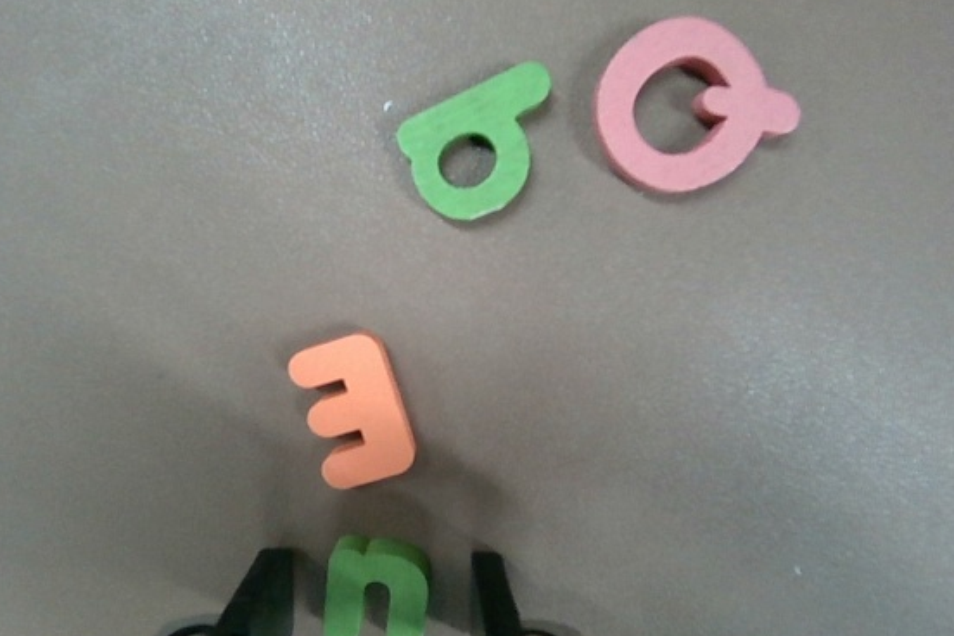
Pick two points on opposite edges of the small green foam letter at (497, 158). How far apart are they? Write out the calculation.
Actual size ≈ 2.3 cm
Edge pixels: (463, 91), (516, 196)
Size in the image = √((516 − 463)² + (196 − 91)²) = 118 px
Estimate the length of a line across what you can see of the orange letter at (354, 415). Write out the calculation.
Actual size ≈ 3.1 cm
Edge pixels: (331, 342), (375, 478)
Size in the image = √((375 − 331)² + (478 − 342)²) = 143 px
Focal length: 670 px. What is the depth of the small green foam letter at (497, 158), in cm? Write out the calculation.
Distance from the camera = focal length × actual size / size in the image = 670 × 2.3 / 118 = 13.1 cm
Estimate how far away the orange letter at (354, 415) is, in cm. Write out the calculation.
Distance from the camera = focal length × actual size / size in the image = 670 × 3.1 / 143 = 14.5 cm
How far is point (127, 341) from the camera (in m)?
0.152
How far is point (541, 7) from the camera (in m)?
0.136
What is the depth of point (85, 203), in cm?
14.8
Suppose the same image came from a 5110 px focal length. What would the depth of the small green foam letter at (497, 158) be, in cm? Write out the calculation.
Distance from the camera = focal length × actual size / size in the image = 5110 × 2.3 / 118 = 99.6 cm
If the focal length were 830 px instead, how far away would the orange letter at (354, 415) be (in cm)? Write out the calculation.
Distance from the camera = focal length × actual size / size in the image = 830 × 3.1 / 143 = 18.0 cm
